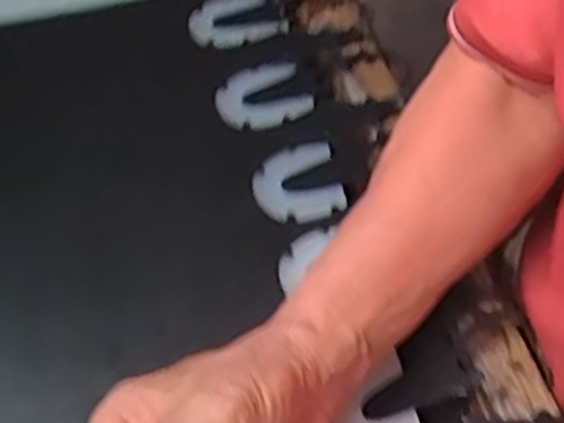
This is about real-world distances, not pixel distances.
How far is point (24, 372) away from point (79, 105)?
223 millimetres

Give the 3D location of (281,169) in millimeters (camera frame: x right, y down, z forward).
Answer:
(0, -26, 517)

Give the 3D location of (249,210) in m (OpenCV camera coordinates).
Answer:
(-0.020, -0.001, 0.502)

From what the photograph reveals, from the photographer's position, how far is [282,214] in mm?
497

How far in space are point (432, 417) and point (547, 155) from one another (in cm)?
14.8

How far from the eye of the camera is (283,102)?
1.839ft

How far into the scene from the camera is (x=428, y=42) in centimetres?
208.1

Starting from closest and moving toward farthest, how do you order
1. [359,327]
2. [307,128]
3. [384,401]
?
1. [359,327]
2. [384,401]
3. [307,128]

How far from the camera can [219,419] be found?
30.7 cm

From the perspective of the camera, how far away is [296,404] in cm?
34.3

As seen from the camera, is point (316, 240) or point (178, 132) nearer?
point (316, 240)

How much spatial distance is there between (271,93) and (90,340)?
0.212 meters

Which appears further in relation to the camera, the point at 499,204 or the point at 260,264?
the point at 260,264

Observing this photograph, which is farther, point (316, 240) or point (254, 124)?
point (254, 124)

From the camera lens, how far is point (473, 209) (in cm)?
41.1

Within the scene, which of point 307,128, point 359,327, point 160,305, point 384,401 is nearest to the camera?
point 359,327

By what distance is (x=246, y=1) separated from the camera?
633 millimetres

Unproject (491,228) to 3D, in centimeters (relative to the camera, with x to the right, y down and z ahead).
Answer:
(10.7, 0.9, 41.5)

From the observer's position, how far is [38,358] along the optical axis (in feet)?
1.491

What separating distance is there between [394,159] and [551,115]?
8.7 centimetres

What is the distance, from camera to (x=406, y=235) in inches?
15.64

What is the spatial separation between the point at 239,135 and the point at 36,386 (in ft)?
0.663

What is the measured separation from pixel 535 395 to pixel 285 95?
0.861ft
